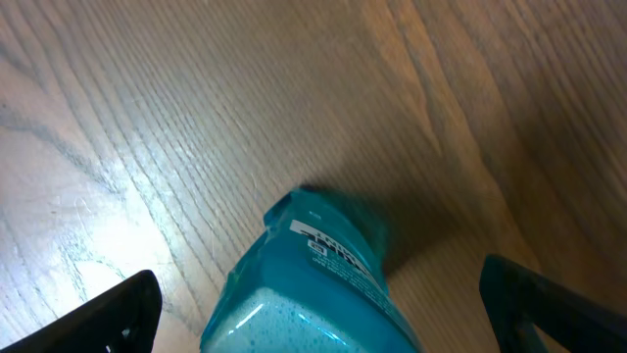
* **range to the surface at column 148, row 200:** 19.8 centimetres
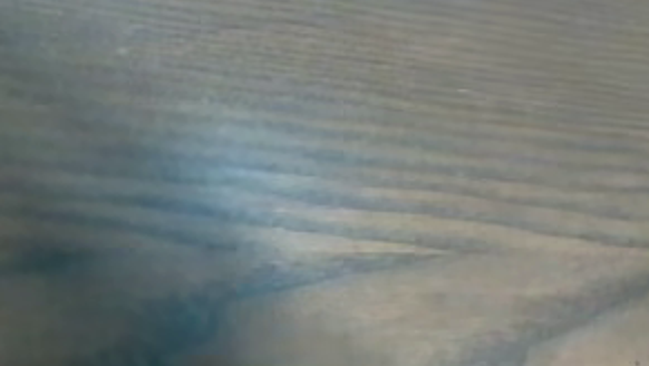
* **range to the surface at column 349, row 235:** 22.2 centimetres
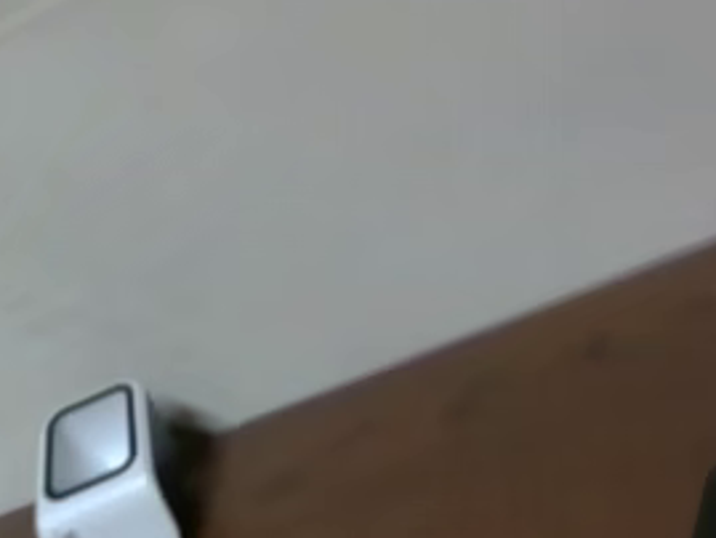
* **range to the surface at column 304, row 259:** 63.4 centimetres
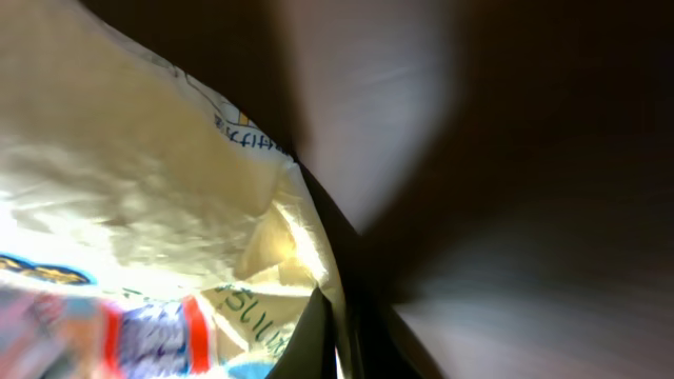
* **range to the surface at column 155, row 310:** 12.8 centimetres
